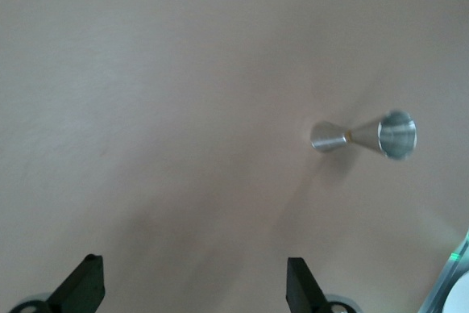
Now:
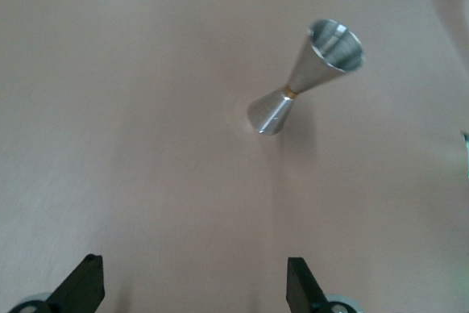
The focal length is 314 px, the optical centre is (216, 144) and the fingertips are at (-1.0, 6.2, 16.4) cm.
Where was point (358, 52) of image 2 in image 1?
[409, 148]
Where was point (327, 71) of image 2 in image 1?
[379, 147]
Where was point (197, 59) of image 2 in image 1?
[299, 67]
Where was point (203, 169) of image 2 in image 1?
[259, 152]
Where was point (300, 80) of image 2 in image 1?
[359, 135]
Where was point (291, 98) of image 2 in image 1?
[346, 141]
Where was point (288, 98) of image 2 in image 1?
[344, 139]
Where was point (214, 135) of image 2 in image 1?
[280, 132]
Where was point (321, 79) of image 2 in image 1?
[372, 147]
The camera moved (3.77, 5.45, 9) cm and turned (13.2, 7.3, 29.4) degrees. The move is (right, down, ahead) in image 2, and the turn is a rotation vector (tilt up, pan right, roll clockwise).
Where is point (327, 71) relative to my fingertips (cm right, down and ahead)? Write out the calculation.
Same point in image 1: (379, 147)
Lens distortion: small
Without the rotation = (379, 147) rotated by (-13.2, -7.3, -29.4) degrees = (332, 148)
Shift in y = 148 - 71 = 77 px
Pixels from centre = 148 - 144 = 4 px
Depth = (focal length × move down - pixels from centre × move ahead) / shift = (314 × 5.45 - 4 × 9) / 77 = (1711.3 - 36) / 77 = 1675.3 / 77 = 21.8 cm
Right of the camera = (x - centre x) × depth / focal length = (327 - 216) × 21.8 / 314 = 7.7 cm
Down from the camera = (y - centre y) × depth / focal length = (71 - 144) × 21.8 / 314 = -5.1 cm
From the fingertips = (right, down, depth) - fingertips = (7.7, -5.1, 21.8) - (-1.0, 6.2, 16.4) = (8.7, -11.3, 5.4) cm
Between the fingers? no
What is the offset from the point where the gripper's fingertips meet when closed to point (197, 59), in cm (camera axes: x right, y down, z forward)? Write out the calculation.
Same point in image 1: (299, 67)
Lens distortion: small
Without the rotation = (299, 67) rotated by (-13.2, -7.3, -29.4) degrees = (229, 120)
Shift in y = 120 - 59 = 61 px
Pixels from centre = 120 - 144 = -24 px
Depth = (focal length × move down - pixels from centre × move ahead) / shift = (314 × 5.45 - (-24) × 9) / 61 = (1711.3 - (-216)) / 61 = 1927.3 / 61 = 31.6 cm
Right of the camera = (x - centre x) × depth / focal length = (197 - 216) × 31.6 / 314 = -1.9 cm
Down from the camera = (y - centre y) × depth / focal length = (59 - 144) × 31.6 / 314 = -8.6 cm
From the fingertips = (right, down, depth) - fingertips = (-1.9, -8.6, 31.6) - (-1.0, 6.2, 16.4) = (-0.9, -14.8, 15.2) cm
Between the fingers? no
